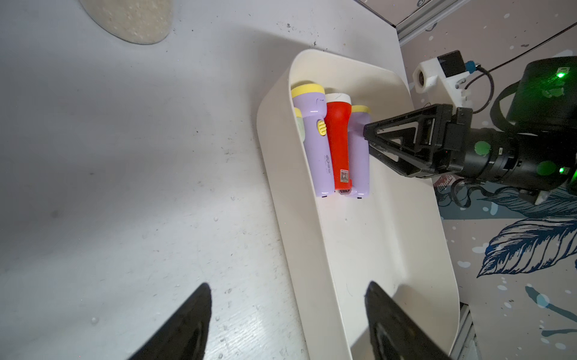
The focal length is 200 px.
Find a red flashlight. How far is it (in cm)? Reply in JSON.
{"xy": [337, 100], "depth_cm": 25.3}
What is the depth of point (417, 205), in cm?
32.4
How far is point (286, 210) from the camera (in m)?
0.193
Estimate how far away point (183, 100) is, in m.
0.188
